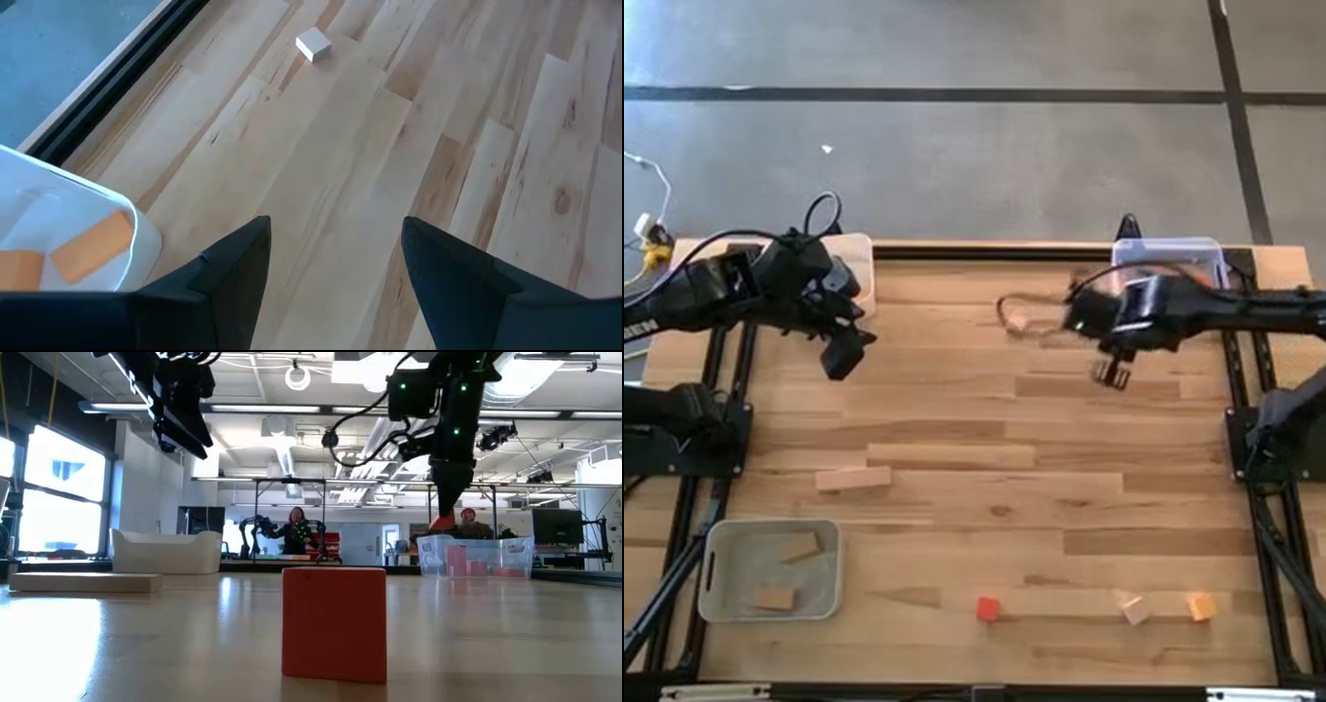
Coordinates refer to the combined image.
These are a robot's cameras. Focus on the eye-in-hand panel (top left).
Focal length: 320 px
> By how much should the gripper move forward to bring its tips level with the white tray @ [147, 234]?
12.0 cm.
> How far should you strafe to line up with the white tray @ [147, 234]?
14.1 cm to the left.
